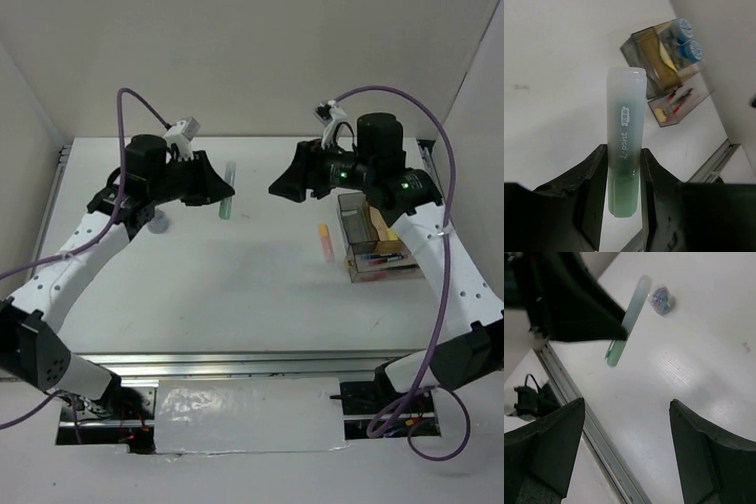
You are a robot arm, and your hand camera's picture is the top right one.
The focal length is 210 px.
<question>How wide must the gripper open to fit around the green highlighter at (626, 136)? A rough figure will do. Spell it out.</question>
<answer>Two centimetres.</answer>
